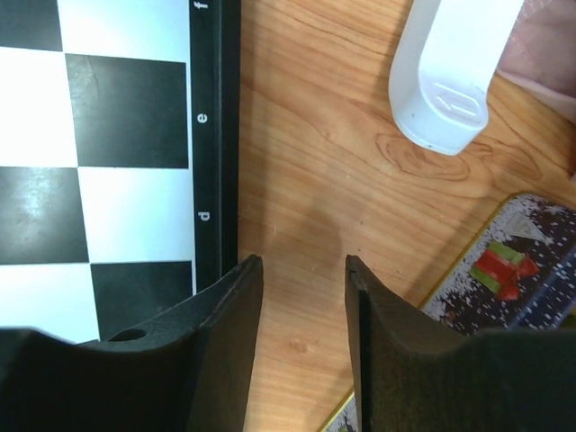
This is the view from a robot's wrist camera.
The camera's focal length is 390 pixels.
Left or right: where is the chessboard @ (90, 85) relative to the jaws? left
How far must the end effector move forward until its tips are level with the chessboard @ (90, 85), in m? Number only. 0.015
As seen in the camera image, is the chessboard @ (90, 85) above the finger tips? yes
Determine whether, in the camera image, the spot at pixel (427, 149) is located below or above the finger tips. above
